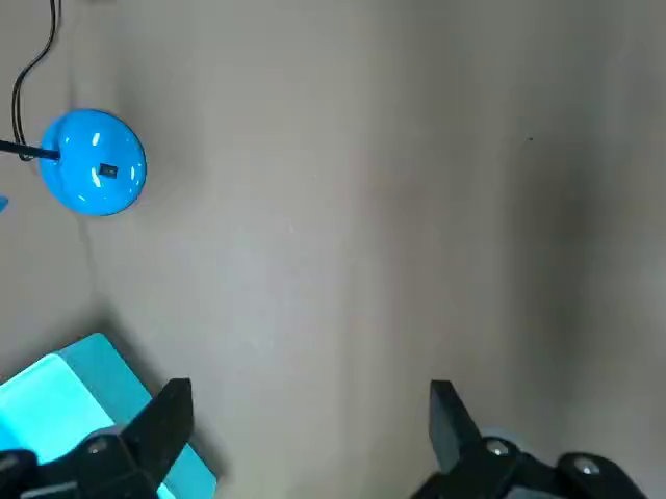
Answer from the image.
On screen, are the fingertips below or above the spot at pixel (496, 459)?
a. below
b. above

b.

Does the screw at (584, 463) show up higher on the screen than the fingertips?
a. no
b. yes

a.

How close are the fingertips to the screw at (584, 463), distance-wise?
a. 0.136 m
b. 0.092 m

b.

